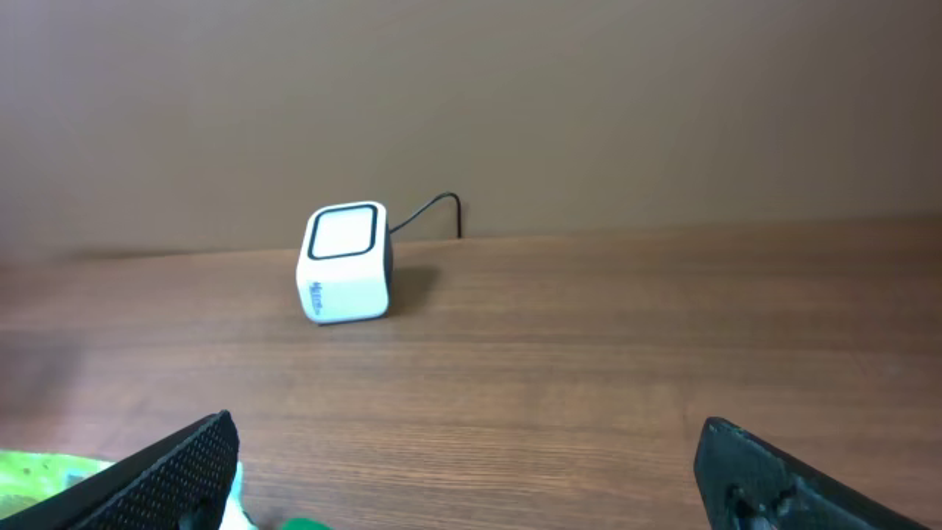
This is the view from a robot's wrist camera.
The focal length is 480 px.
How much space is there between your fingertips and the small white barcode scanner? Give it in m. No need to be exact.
0.40 m
